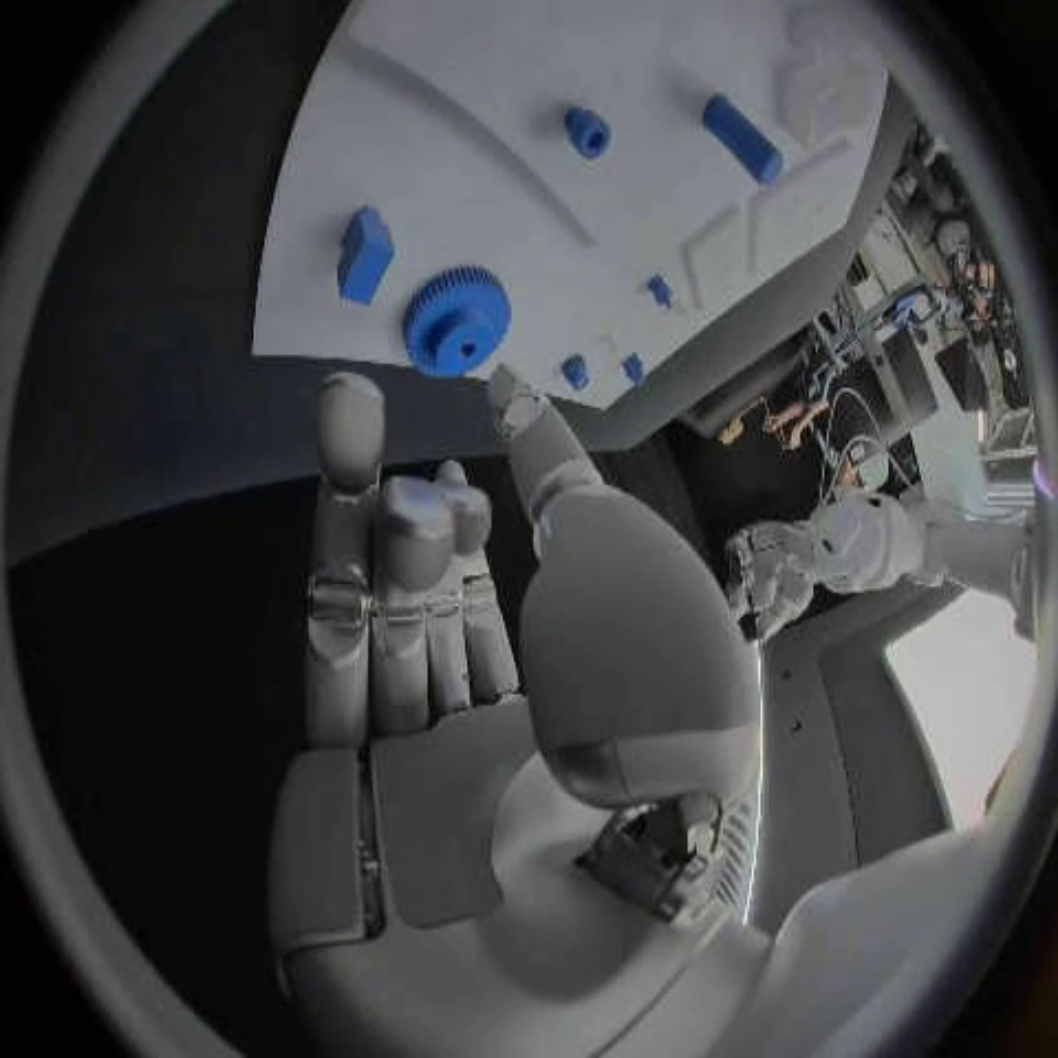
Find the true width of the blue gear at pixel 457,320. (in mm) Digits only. 57
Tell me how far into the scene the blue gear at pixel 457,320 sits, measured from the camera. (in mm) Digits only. 128
